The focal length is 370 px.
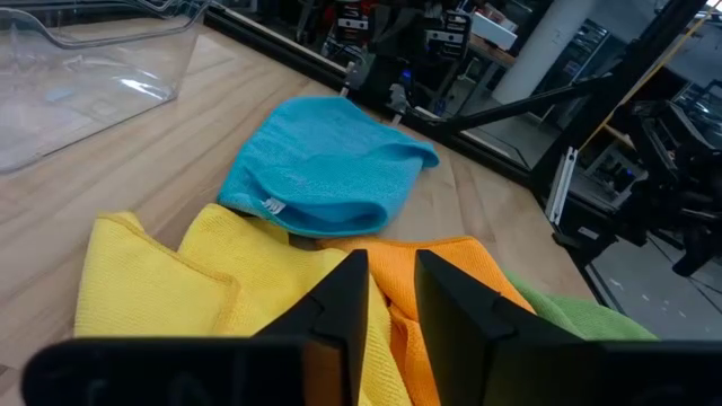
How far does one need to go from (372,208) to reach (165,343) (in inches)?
11.64

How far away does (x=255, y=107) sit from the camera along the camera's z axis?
0.463m

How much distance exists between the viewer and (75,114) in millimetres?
293

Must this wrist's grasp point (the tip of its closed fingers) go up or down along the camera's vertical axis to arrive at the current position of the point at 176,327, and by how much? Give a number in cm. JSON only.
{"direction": "down", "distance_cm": 4.4}

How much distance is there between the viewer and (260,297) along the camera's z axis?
0.772 ft

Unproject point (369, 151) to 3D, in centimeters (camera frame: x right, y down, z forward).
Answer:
(0.7, -7.6, 49.9)

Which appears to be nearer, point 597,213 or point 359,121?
point 359,121

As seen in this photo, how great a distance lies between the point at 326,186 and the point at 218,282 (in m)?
0.143

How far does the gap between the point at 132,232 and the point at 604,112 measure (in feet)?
2.339

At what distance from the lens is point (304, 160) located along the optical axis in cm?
39.3

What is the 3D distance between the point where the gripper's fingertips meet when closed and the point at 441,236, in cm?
31.9

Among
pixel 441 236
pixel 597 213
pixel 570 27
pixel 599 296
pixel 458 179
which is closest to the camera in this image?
pixel 441 236

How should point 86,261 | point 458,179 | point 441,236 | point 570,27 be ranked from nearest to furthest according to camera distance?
point 86,261 < point 441,236 < point 458,179 < point 570,27

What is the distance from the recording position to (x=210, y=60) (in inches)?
20.18

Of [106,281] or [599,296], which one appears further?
[599,296]

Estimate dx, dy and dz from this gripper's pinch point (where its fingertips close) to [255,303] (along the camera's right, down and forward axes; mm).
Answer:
(-79, 42, 120)

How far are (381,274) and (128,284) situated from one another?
0.161 meters

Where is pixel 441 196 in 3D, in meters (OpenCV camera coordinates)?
(0.108, -0.015, 0.510)

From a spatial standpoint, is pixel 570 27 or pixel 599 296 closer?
pixel 599 296

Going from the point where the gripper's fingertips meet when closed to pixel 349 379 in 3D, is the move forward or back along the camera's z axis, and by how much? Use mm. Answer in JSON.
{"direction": "back", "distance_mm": 44}

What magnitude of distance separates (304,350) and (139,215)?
25.5 centimetres

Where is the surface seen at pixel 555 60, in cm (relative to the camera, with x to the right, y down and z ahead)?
(182.7, -140.2, 345.5)

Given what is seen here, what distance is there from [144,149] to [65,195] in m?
0.082

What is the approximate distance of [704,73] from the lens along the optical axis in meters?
2.878

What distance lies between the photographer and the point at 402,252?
29.5cm

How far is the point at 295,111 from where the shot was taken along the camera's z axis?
0.480 metres

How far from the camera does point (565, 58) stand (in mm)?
3477
